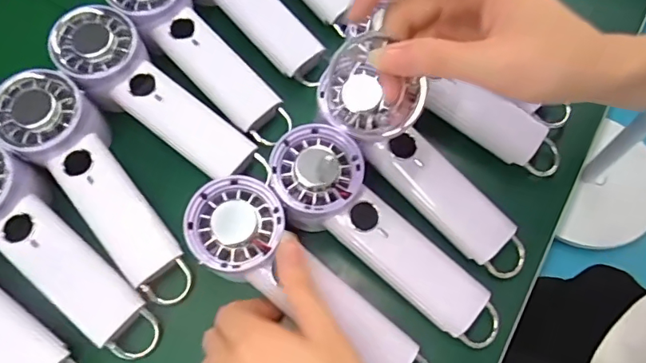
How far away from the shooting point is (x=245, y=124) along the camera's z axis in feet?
1.299

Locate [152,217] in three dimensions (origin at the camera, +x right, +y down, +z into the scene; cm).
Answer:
(-12.5, 2.6, 36.5)

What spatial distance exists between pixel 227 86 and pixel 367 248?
0.180 meters

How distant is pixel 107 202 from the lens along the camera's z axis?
36.0cm

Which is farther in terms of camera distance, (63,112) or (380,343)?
(63,112)

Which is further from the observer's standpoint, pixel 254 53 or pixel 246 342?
pixel 254 53

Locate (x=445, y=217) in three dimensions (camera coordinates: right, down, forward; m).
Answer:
(0.088, 0.026, 0.347)

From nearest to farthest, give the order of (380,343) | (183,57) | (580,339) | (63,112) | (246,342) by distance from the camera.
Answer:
(246,342)
(380,343)
(63,112)
(183,57)
(580,339)

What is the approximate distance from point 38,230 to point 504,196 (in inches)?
13.58

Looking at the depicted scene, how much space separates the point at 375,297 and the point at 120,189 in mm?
203

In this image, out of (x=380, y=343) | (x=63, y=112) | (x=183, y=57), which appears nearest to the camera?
(x=380, y=343)

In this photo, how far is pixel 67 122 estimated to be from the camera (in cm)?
36.5

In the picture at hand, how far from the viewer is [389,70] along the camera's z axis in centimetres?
26.6

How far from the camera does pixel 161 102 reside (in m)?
0.385

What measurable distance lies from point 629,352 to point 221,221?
355 millimetres

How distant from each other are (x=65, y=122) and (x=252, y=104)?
136 mm

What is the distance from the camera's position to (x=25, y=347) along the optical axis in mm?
339

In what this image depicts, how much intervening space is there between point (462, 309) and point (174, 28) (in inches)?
12.18

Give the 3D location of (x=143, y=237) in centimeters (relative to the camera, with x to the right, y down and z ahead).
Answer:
(-12.9, 4.0, 35.9)

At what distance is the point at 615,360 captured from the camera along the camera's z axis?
1.313 feet

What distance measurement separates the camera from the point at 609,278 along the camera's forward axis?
459 mm

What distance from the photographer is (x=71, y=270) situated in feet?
1.134
